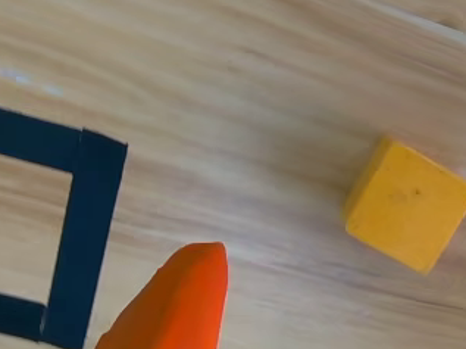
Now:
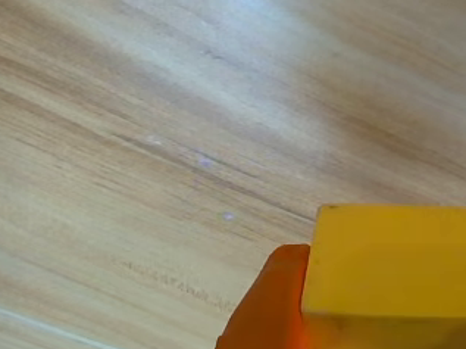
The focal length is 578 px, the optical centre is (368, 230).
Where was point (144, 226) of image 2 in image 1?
[298, 333]
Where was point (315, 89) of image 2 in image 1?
hidden
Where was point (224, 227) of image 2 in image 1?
[359, 322]
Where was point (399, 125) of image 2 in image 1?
out of view
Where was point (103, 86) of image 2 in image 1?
[263, 227]
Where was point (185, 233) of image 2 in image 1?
[330, 333]
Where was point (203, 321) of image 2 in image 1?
out of view
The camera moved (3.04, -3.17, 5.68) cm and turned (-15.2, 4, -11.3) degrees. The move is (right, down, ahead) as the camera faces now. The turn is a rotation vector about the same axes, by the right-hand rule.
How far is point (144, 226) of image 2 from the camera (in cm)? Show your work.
Same point in image 1: (298, 333)
Lens distortion: small
Corrected for the turn = (298, 333) rotated by (15.2, -4, 11.3) degrees = (254, 160)
Shift in x = 254 − 144 = 110 px
Pixels from centre = 254 − 368 = -114 px
Depth = (focal length × move right − pixels from centre × move ahead) ÷ shift = (578 × 3.04 − (-114) × 5.68) ÷ 110 = (1757.12 − (-647.52)) ÷ 110 = 2404.64 ÷ 110 = 21.9 cm
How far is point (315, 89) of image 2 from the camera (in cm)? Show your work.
Same point in image 1: hidden, so can't triangulate
Depth by eye ≈ 19.4 cm
